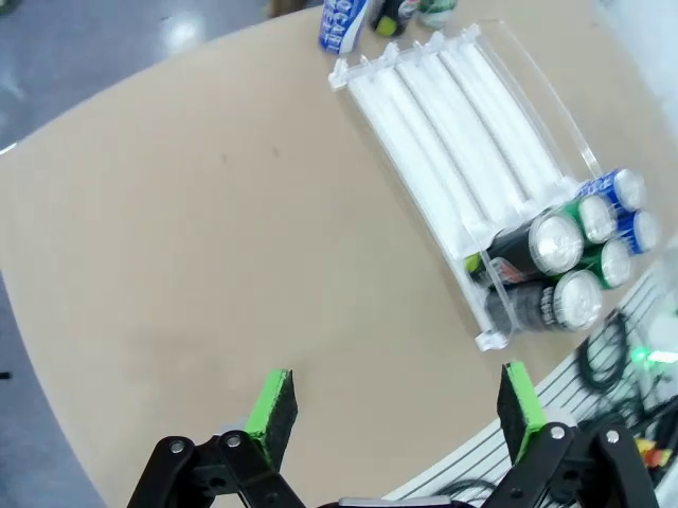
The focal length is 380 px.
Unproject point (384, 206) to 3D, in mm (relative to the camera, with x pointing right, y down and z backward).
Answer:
(51, -58, -429)

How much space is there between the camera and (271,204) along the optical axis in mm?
408

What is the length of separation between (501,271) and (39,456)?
1657mm

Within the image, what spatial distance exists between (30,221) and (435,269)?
1.616ft

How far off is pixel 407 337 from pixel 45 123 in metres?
1.643

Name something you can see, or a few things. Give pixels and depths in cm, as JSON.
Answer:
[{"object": "rack", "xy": [456, 118], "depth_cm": 45.8}]

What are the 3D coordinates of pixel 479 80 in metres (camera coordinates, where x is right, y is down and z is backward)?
(0.198, -0.249, -0.475)

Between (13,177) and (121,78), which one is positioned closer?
(13,177)

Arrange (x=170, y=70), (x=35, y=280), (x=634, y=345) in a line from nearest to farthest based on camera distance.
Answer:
(x=35, y=280), (x=170, y=70), (x=634, y=345)

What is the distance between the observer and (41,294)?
1.134 feet

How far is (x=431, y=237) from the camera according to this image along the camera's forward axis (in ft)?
1.427

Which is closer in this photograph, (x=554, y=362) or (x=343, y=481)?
(x=343, y=481)

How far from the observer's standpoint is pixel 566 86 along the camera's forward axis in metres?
0.520

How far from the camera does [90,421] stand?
1.100 ft

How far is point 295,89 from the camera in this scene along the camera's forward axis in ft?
1.414

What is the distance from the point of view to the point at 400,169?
434mm

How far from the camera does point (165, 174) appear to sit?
39.2cm

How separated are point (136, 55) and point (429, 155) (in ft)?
4.887
